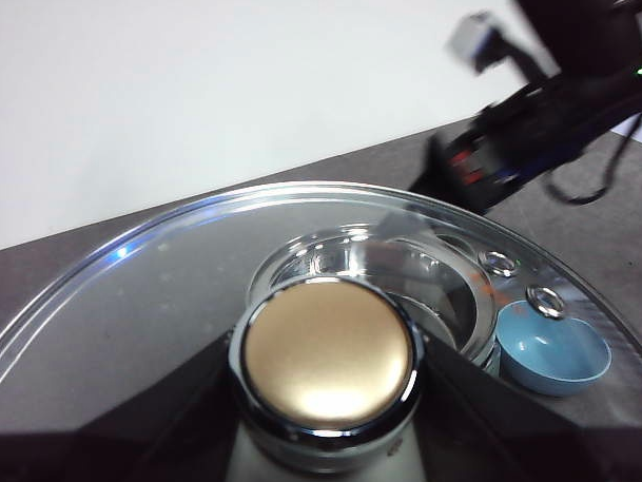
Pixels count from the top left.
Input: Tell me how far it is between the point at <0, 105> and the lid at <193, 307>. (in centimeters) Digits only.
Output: 66.0
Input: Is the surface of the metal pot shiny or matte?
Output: Shiny
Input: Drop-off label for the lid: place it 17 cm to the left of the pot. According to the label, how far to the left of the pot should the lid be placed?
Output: 17 cm
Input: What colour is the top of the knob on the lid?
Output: Gold
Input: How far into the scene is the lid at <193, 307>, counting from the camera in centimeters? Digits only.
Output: 19.3
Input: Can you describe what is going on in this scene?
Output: A round glass lid with a large knob is close to the camera, and a metal pot can be seen through it. A small bowl sits beside the pot on a grey surface. Part of a dark robot arm is blurred at the upper right, with a plain white area behind.
